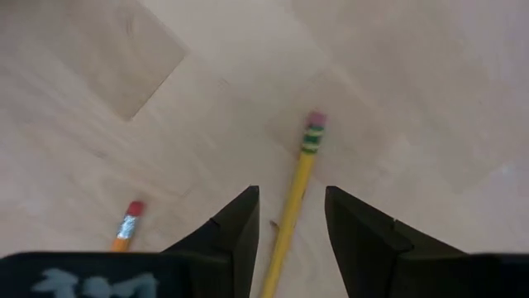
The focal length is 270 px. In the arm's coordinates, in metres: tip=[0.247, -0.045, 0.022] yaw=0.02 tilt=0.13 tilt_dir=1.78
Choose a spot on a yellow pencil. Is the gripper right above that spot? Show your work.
Yellow pencil: at (291, 217)
Where the gripper would land: (287, 171)
Offset right in the picture: about 0.002 m
Offset up in the picture: about -0.025 m
Picture right, in the arm's axes = (cos(yaw), sin(yaw)) = (cos(0.02), sin(0.02)) = (1.000, 0.020)
Picture up, in the arm's axes = (-sin(yaw), cos(yaw)) = (-0.020, 1.000)
Move = offset right * picture right + offset up * picture up = 0.002 * (1.000, 0.020) + (-0.025) * (-0.020, 1.000) = (0.003, -0.025) m
Target = tip + move = (0.247, -0.045) + (0.003, -0.025) = (0.250, -0.070) m
Length of the move = sqrt(0.003^2 + (-0.025)^2) = 0.025 m
Lined up (within 0.02 m)? 0.025 >= 0.02, so no
